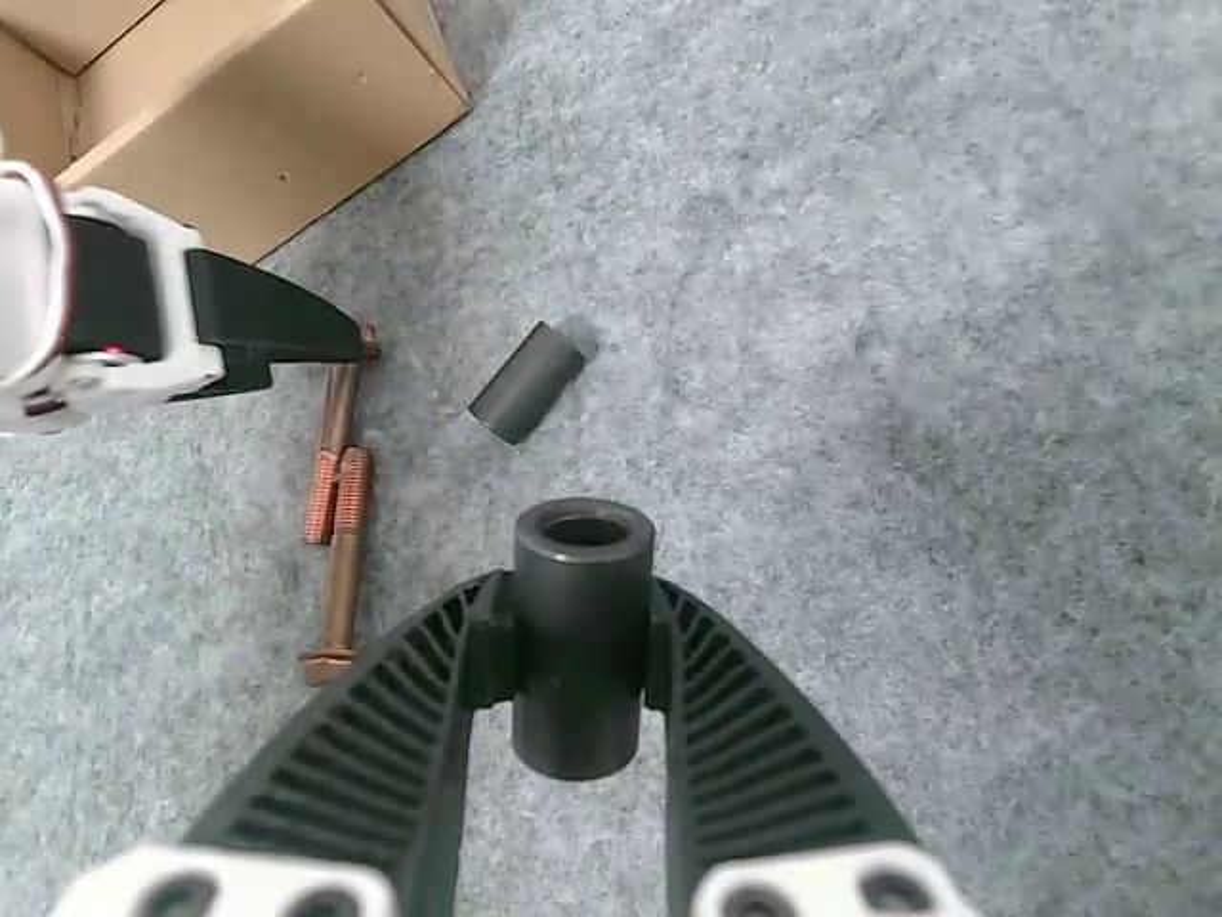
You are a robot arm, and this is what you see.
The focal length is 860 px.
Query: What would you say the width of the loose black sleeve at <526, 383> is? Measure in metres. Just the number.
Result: 0.018
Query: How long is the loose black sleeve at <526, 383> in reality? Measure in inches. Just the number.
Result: 1.3
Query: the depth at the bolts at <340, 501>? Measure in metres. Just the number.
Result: 0.268
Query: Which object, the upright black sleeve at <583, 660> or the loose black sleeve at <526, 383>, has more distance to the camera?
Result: loose black sleeve
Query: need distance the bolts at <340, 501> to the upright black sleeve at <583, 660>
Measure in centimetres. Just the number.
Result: 17.4
